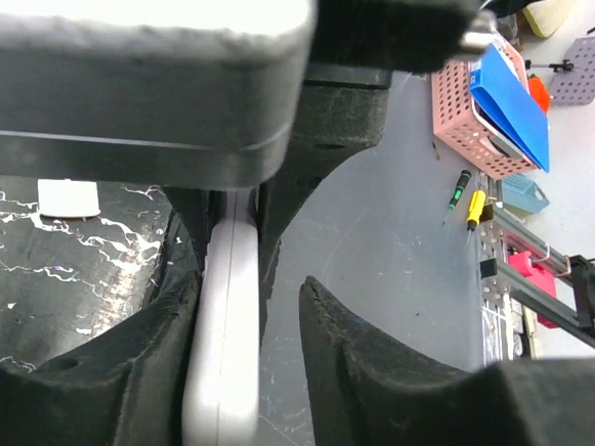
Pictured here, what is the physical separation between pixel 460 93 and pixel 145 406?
80.3cm

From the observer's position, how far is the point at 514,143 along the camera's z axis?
2.573 ft

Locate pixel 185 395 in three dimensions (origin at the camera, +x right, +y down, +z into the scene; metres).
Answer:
(-0.024, 0.037, 0.094)

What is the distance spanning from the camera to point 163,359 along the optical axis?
0.087m

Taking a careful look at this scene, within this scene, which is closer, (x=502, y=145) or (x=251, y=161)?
(x=251, y=161)

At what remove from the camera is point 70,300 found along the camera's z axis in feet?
1.137

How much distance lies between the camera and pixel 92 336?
349 millimetres

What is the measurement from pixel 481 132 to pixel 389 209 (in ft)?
0.803

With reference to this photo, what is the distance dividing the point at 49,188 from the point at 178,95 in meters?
0.386

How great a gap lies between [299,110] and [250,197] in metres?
0.082

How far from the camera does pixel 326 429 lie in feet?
0.315

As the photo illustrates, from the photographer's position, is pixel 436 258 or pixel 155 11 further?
pixel 436 258

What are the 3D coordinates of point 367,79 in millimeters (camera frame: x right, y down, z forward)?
(14, -29, 90)

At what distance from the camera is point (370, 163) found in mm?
662

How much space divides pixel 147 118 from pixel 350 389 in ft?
0.177

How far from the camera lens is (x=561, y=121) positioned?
254.6 cm

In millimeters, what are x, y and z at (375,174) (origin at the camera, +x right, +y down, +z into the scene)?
(112, -71, 661)

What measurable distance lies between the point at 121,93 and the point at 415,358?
68 mm

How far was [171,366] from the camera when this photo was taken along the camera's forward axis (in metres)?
0.095

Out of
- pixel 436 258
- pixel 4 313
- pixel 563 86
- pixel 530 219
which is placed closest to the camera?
pixel 4 313

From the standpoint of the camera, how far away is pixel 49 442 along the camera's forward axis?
4.6 centimetres

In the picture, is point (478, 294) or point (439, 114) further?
point (439, 114)

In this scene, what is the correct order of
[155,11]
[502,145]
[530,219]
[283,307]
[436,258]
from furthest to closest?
[530,219] → [502,145] → [436,258] → [283,307] → [155,11]
